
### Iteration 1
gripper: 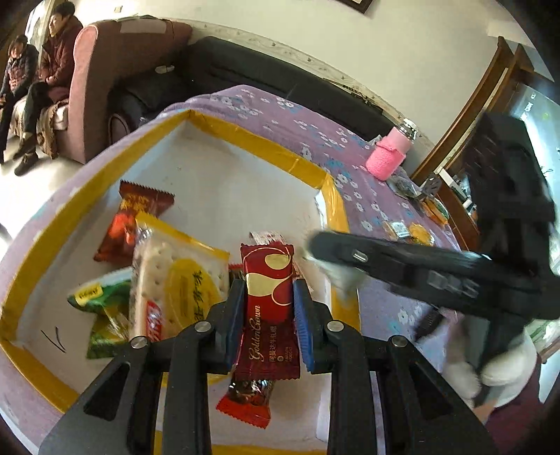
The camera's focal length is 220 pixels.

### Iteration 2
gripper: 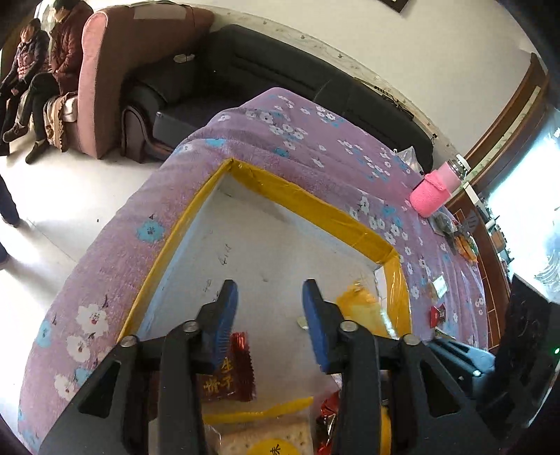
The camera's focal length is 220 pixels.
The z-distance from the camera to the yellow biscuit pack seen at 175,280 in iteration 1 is 11.0 cm.
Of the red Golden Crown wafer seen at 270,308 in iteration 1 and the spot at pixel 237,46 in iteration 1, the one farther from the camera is the spot at pixel 237,46 in iteration 1.
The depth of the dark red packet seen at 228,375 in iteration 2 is 10.0 cm.
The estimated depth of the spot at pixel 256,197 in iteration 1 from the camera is 24.6 cm.
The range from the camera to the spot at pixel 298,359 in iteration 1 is 9.6 cm.
